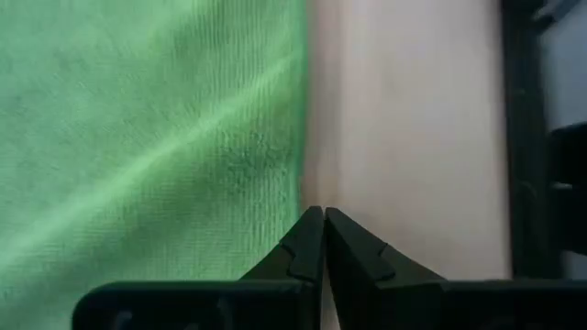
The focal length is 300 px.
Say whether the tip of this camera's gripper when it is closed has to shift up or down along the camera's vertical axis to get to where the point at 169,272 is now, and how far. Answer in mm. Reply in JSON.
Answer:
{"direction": "down", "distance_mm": 20}

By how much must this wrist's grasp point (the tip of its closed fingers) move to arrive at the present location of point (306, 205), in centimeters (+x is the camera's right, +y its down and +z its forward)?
(-0.6, -0.4, 0.6)

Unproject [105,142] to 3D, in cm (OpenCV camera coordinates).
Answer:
(-7.8, -1.0, 12.1)

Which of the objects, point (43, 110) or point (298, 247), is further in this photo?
point (43, 110)

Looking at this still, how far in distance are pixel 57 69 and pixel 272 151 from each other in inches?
3.96

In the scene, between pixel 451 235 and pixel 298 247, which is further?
pixel 451 235

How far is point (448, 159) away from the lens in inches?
4.67

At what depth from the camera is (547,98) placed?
121mm

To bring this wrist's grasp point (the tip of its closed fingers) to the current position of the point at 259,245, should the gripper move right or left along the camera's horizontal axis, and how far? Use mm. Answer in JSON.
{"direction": "left", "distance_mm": 24}

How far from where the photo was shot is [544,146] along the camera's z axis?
117mm

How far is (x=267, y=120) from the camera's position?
0.118 metres

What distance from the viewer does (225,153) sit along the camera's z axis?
115mm

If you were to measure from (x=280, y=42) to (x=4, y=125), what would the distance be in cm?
12.0

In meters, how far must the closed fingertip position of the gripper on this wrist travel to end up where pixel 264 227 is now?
0.022

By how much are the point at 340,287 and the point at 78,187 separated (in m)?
0.109

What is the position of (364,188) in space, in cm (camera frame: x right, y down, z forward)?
(2.7, 0.8, 11.7)

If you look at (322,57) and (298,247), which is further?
(322,57)

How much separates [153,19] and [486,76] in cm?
14.6

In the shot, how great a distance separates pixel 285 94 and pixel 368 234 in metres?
0.067

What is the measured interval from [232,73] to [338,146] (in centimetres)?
5.4

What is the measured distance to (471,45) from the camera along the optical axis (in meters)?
0.128

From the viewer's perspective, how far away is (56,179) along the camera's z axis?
0.119 metres

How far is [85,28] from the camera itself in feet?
0.423

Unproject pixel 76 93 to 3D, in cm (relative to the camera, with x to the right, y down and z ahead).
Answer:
(-9.3, -3.2, 12.4)

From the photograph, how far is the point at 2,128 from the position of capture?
12.2 centimetres
